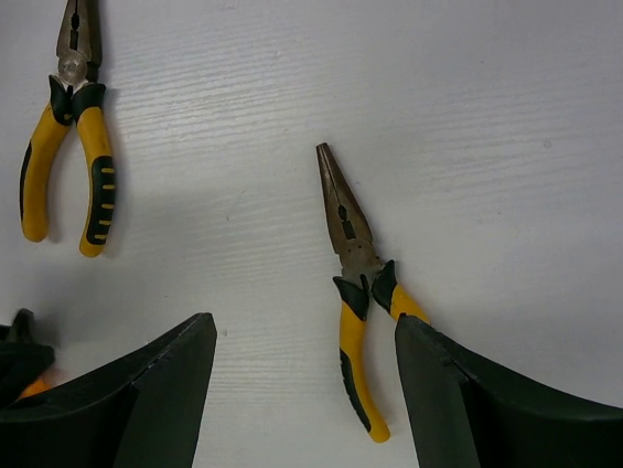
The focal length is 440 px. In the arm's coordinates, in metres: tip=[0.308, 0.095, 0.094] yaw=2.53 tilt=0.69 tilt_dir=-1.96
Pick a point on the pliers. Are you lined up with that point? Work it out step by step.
Pliers: pixel (77, 91)
Going straight down, the gripper lands at: (334, 273)
Error right in the picture ≈ -0.139 m
Error up in the picture ≈ 0.098 m
Picture right, in the arm's axes = (cos(yaw), sin(yaw)) = (cos(2.53), sin(2.53)) = (-0.819, 0.574)
Picture up, in the arm's axes = (-sin(yaw), cos(yaw)) = (-0.574, -0.819)
Move = error right × picture right + error up × picture up = -0.139 × (-0.819, 0.574) + 0.098 × (-0.574, -0.819) = (0.058, -0.160) m
Goal = tip + move = (0.308, 0.095) + (0.058, -0.160) = (0.366, -0.065) m
Length of the move = √(0.058² + (-0.160)²) = 0.170 m
Lined up (within 0.02 m)? 0.170 ≥ 0.02, so no
